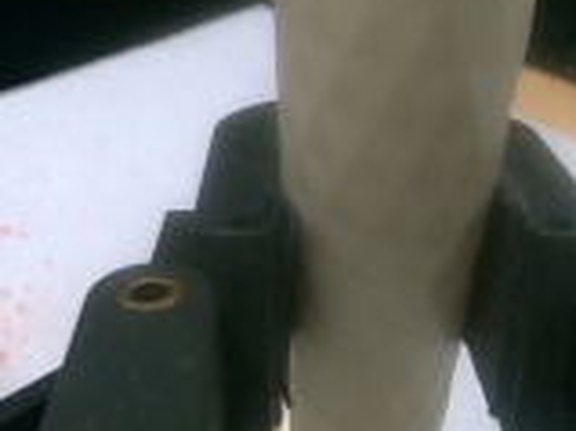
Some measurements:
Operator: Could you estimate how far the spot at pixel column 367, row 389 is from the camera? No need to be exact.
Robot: 4 in
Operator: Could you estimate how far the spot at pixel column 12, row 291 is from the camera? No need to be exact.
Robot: 13 in
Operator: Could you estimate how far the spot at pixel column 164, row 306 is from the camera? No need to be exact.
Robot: 3 in
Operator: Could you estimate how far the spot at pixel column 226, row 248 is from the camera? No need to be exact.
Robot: 3 in
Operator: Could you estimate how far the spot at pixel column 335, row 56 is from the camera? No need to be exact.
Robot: 3 in
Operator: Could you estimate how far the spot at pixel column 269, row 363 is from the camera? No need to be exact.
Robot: 3 in
